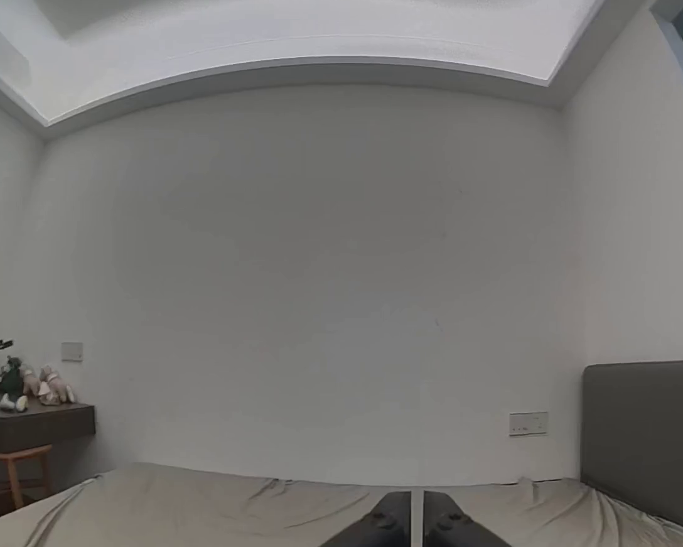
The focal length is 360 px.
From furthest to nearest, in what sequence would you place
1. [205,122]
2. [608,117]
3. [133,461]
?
[205,122] → [133,461] → [608,117]

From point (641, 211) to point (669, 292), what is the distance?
33.3 cm

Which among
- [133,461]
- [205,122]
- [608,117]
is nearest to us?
[608,117]

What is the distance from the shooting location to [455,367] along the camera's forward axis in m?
1.29

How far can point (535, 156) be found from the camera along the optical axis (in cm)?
150.0

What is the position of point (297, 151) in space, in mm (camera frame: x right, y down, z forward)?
(-217, -571, 1633)

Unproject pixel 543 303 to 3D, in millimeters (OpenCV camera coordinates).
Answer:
(832, 101, 1318)

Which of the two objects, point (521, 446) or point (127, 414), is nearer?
point (521, 446)

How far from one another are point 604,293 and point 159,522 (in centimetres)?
179.6

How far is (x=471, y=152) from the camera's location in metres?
1.53

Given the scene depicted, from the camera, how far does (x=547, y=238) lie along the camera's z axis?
4.552 feet

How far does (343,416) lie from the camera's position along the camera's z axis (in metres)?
1.30

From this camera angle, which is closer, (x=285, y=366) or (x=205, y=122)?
(x=285, y=366)

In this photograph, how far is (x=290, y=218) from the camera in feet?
5.05

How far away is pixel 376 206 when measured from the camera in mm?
1508

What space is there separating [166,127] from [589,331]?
92.86 inches

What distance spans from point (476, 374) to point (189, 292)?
49.72 inches

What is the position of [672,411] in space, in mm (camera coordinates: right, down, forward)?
(915, 350, 639)

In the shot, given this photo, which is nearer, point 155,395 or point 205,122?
point 155,395

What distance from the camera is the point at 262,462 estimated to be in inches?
50.67

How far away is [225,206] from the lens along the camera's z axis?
159.9 cm

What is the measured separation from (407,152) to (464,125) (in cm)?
32.4

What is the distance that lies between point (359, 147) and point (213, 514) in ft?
5.06
